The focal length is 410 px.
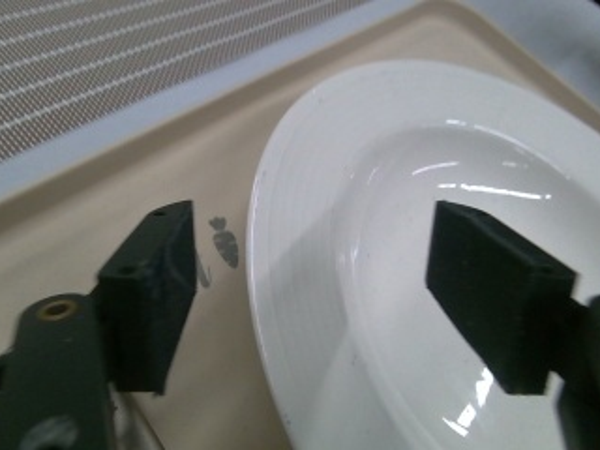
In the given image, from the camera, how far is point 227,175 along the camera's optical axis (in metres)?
0.160

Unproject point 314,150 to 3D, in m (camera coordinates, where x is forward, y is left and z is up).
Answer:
(0.125, -0.004, 0.023)

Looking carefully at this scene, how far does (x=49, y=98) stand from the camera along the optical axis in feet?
0.497

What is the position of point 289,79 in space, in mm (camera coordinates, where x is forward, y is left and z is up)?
(195, 5, 70)

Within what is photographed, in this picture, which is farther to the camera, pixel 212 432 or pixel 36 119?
pixel 36 119

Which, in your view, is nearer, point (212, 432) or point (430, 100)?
point (212, 432)

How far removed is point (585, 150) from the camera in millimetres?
184

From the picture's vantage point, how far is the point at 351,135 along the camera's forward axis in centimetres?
14.4

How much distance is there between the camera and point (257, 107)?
0.600 ft

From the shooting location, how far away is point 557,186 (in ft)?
0.587

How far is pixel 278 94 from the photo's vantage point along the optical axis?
0.626 ft

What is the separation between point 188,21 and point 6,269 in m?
0.149

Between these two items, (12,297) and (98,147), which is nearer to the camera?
(12,297)

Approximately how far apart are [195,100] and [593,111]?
0.254 metres

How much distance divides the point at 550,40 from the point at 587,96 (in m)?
0.063

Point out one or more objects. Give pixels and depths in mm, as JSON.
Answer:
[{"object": "plate", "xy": [454, 149], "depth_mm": 179}, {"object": "tray", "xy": [107, 177], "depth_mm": 138}]

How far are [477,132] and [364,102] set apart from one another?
0.186 ft

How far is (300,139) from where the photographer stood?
123 mm
